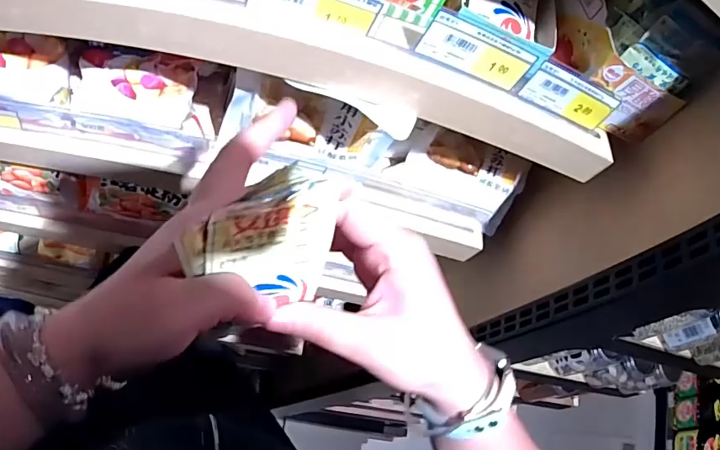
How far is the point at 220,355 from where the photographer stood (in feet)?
2.349

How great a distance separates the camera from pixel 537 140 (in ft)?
1.242

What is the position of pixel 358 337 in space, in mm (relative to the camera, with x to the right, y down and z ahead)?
(0, 52, 238)

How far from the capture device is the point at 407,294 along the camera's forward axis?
23.9 cm

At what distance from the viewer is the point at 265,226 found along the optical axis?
0.675 ft

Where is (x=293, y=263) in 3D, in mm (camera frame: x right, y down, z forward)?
(-29, 17, 226)

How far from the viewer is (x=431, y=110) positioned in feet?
1.195

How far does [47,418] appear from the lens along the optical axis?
0.660 ft

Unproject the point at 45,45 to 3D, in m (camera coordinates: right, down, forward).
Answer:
(-0.257, -0.164, 0.366)

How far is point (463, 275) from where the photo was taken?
59.2cm

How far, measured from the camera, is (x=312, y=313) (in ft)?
0.787

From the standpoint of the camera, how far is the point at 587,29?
0.344 meters
